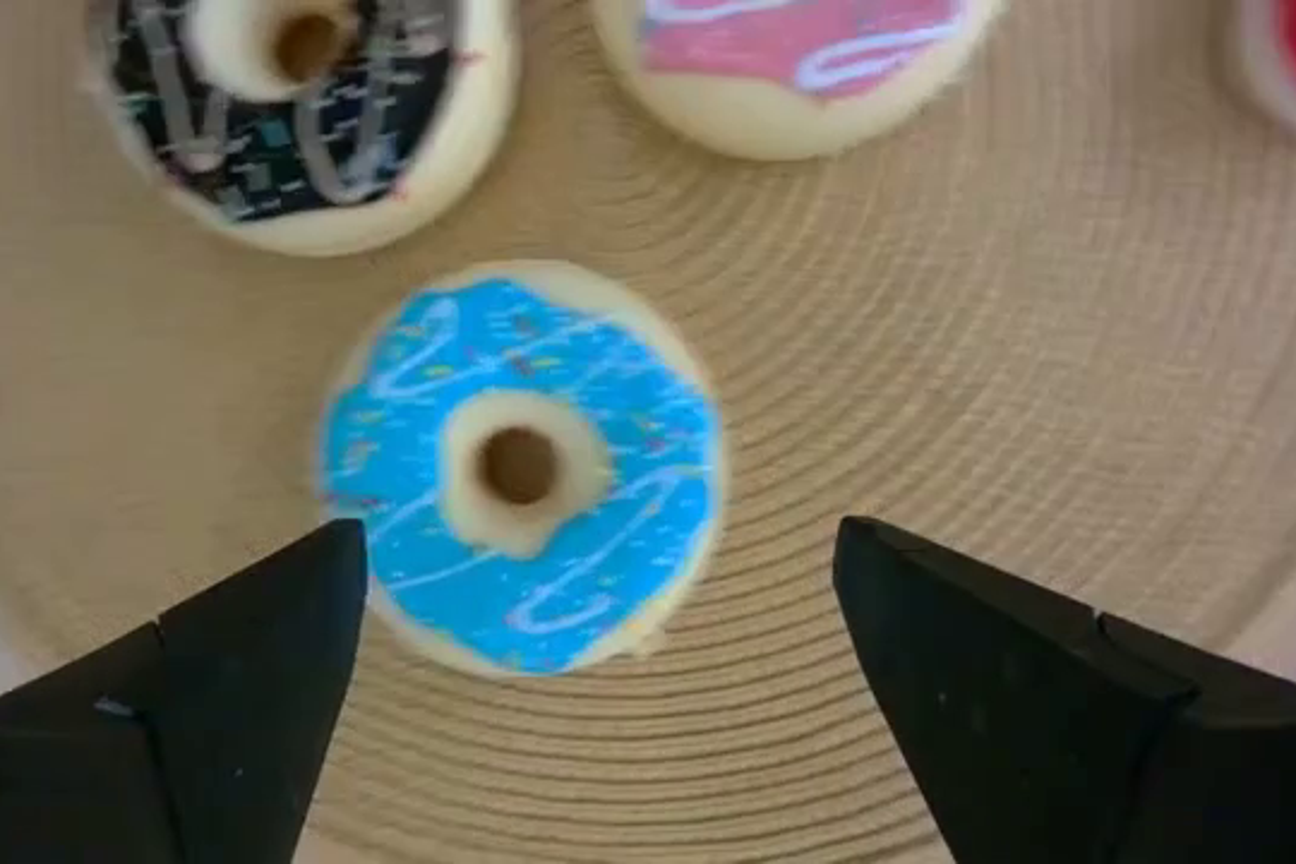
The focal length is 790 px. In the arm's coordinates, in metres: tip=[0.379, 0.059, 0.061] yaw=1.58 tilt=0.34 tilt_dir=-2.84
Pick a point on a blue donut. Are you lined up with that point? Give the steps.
Blue donut: pixel (514, 469)
Spot straight below the gripper: (623, 525)
Offset right in the picture ≈ -0.023 m
Offset up in the picture ≈ 0.008 m
Picture right, in the arm's axes = (cos(yaw), sin(yaw)) = (cos(1.58), sin(1.58)) = (-0.009, 1.000)
Picture up, in the arm's axes = (-sin(yaw), cos(yaw)) = (-1.000, -0.009)
Move = offset right · picture right + offset up · picture up = -0.023 · (-0.009, 1.000) + 0.008 · (-1.000, -0.009) = (-0.008, -0.023) m
Goal = tip + move = (0.379, 0.059) + (-0.008, -0.023) = (0.371, 0.036) m
Length of the move = √((-0.008)² + (-0.023)²) = 0.024 m
Lined up (within 0.02 m)? 0.024 ≥ 0.02, so no
